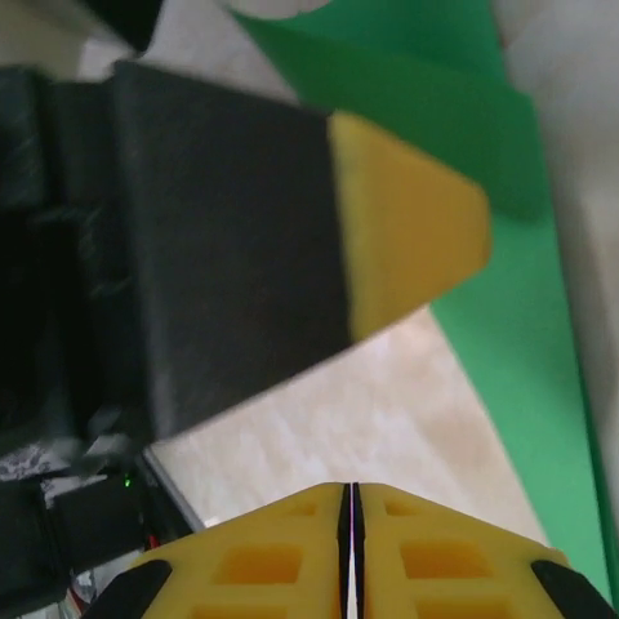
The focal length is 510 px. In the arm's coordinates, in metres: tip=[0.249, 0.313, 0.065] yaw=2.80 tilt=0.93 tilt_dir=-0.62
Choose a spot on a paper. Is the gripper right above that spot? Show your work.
Paper: at (519, 297)
Going straight down, the gripper lands at: (522, 427)
Gap right in the image ≈ -0.003 m
Gap up in the image ≈ 0.032 m
Image right, in the arm's axes = (cos(yaw), sin(yaw)) = (cos(2.80), sin(2.80)) = (-0.942, 0.335)
Image up, in the arm's axes = (-sin(yaw), cos(yaw)) = (-0.335, -0.942)
Move = gap right × image right + gap up × image up = -0.003 × (-0.942, 0.335) + 0.032 × (-0.335, -0.942) = (-0.008, -0.031) m
Target = tip + move = (0.249, 0.313) + (-0.008, -0.031) = (0.241, 0.282) m
Distance to move = √((-0.008)² + (-0.031)²) = 0.032 m
Lined up (within 0.02 m)? 0.032 ≥ 0.02, so no
